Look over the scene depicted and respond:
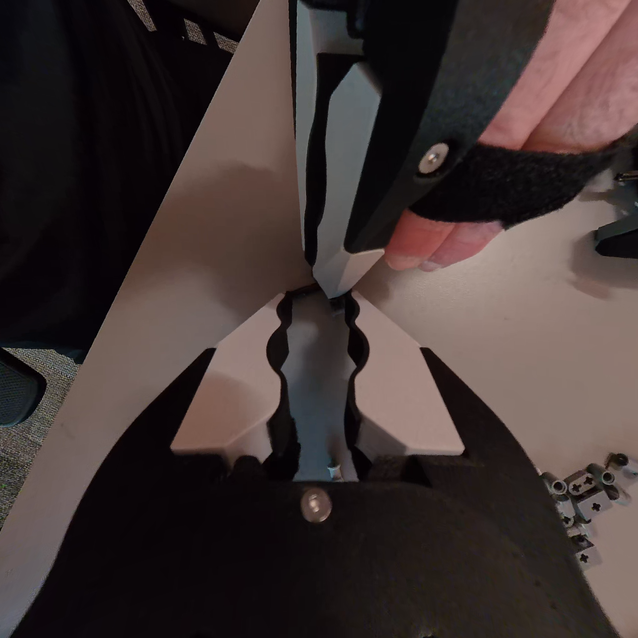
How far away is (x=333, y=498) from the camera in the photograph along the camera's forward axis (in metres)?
0.05

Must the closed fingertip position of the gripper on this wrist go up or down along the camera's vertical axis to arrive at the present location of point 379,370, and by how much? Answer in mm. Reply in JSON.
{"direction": "down", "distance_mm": 31}

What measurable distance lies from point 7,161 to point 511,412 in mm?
311

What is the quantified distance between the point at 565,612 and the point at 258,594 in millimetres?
44

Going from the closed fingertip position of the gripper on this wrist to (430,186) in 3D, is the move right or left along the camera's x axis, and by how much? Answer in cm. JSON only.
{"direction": "right", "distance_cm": 2.2}

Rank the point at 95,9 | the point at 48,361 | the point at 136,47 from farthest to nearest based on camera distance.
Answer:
the point at 48,361, the point at 136,47, the point at 95,9

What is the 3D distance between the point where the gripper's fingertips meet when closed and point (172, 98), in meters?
0.24

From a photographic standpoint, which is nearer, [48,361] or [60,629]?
[60,629]

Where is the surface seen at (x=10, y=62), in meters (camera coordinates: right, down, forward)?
(-0.158, -0.131, 0.137)

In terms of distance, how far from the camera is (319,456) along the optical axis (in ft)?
0.50

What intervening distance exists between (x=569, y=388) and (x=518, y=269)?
0.238 feet

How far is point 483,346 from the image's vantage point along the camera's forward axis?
15.3cm

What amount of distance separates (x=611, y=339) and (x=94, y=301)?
0.36 meters

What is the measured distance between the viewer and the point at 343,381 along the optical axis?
15.5 cm

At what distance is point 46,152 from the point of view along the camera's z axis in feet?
0.52

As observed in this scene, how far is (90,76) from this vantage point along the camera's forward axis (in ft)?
0.56

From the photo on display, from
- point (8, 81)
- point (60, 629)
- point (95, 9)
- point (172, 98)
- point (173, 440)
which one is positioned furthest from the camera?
point (172, 98)

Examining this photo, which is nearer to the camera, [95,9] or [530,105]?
[530,105]

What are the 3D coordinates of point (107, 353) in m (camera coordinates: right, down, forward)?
(-0.125, 0.021, 0.158)

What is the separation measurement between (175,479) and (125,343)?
0.13 metres

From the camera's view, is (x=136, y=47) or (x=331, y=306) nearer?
(x=331, y=306)

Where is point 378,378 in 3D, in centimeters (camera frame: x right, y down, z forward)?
(1.8, 1.8, 8.1)

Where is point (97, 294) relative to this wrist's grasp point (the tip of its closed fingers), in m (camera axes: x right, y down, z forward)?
(-0.183, -0.005, 0.068)

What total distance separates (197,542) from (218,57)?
1.426ft

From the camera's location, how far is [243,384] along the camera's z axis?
0.258 ft

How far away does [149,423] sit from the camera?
6.8 cm

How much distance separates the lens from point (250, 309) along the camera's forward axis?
157 millimetres
